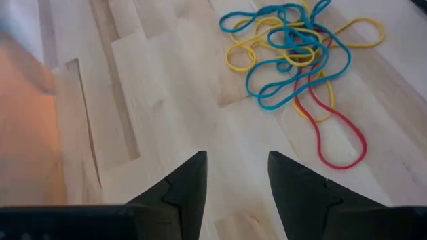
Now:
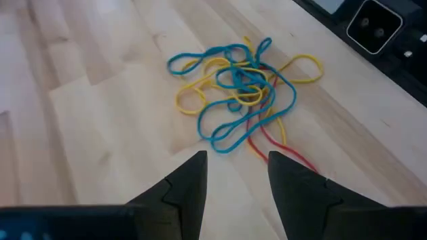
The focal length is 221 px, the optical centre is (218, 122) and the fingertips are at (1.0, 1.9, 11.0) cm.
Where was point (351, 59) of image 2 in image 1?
[421, 24]
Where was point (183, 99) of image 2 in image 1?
[233, 56]
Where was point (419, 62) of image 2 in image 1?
out of view
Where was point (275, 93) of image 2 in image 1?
[328, 56]
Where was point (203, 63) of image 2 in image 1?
[256, 22]
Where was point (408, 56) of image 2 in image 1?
out of view
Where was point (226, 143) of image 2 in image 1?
[272, 101]
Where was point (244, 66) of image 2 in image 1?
[297, 26]
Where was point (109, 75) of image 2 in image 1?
[163, 30]
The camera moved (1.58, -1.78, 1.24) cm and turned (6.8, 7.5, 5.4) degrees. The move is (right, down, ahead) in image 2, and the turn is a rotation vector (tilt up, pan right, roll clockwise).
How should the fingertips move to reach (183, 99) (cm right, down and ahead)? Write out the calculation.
Match in image 1: (233, 56)
Lens distortion: small
Without the rotation = (233, 56) rotated by (-6.8, -7.5, -5.4) degrees = (199, 84)
Shift in x = 199 − 183 = 16 px
Pixels from centre = 199 − 218 = -19 px
Depth = (focal length × move right − pixels from centre × move ahead) ÷ shift = (221 × 1.58 − (-19) × 1.24) ÷ 16 = (349.18 − (-23.56)) ÷ 16 = 372.74 ÷ 16 = 23.3 cm
Right of the camera = (x − centre x) × depth ÷ focal length = (183 − 218) × 23.3 ÷ 221 = -3.7 cm
Down from the camera = (y − centre y) × depth ÷ focal length = (99 − 122) × 23.3 ÷ 221 = -2.4 cm
Offset = (right, down, depth) − fingertips = (-3.7, -2.4, 23.3) − (1.0, 1.9, 11.0) = (-4.7, -4.3, 12.3) cm
Between the fingers? no
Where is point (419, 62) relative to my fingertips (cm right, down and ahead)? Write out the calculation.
Match in image 1: out of view, so can't triangulate
Depth by eye ≈ 21.3 cm
Right of the camera ≈ 19.6 cm
Down from the camera ≈ -5.8 cm
Offset = (right, down, depth) − fingertips = (19.6, -5.8, 21.3) − (1.0, 1.9, 11.0) = (18.6, -7.7, 10.3) cm
Between the fingers? no
